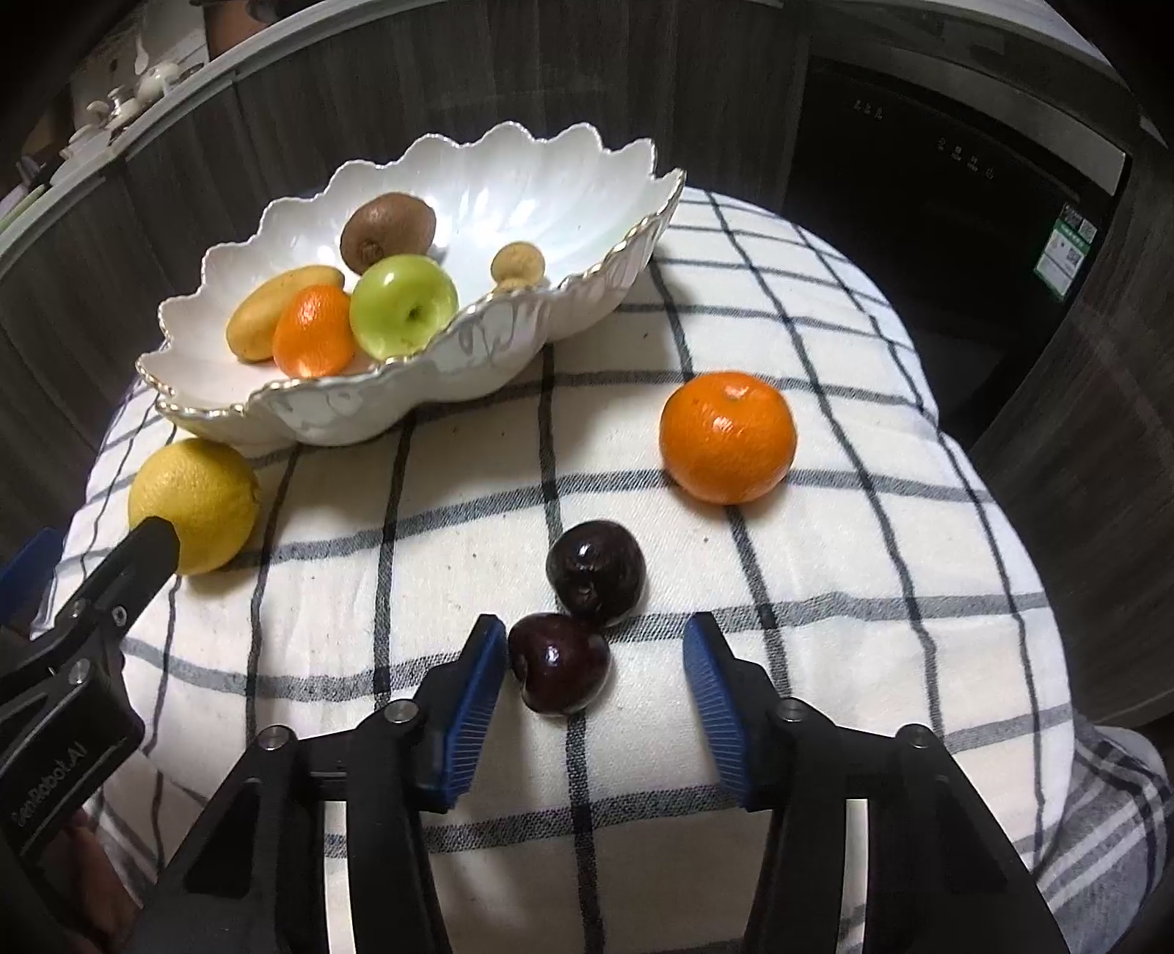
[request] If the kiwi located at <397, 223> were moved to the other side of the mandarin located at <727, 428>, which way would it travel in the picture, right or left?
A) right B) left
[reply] A
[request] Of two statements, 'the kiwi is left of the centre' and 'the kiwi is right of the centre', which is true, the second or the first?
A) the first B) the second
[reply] A
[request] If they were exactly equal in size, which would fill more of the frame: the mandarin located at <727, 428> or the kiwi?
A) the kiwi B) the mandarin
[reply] B
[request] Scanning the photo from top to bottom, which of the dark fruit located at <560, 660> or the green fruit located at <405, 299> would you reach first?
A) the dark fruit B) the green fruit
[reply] B
